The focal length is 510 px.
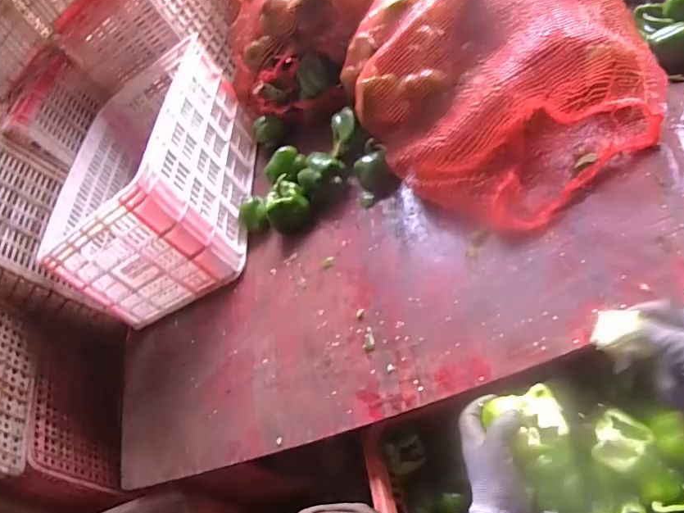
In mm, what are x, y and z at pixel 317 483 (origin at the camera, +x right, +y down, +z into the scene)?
(-79, 484, 1029)

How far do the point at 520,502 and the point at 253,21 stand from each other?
1.057m

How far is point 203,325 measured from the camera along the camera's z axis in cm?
93.5

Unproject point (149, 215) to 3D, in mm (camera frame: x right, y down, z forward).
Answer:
(-326, -69, 796)

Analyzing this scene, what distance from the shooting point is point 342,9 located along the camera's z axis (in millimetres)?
895

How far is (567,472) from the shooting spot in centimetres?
53.2

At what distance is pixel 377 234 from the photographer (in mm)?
823

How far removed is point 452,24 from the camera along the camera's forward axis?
2.351ft

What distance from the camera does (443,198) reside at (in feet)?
2.443

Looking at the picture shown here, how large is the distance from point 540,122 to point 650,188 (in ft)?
0.697

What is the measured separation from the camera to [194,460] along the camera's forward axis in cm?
77.9

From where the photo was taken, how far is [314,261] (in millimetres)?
860

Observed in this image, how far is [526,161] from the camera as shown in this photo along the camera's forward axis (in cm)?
71.4

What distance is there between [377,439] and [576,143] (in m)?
0.547

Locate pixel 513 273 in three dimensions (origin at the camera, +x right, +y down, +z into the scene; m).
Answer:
(0.232, 0.023, 0.656)

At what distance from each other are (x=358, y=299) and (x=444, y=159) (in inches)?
9.64
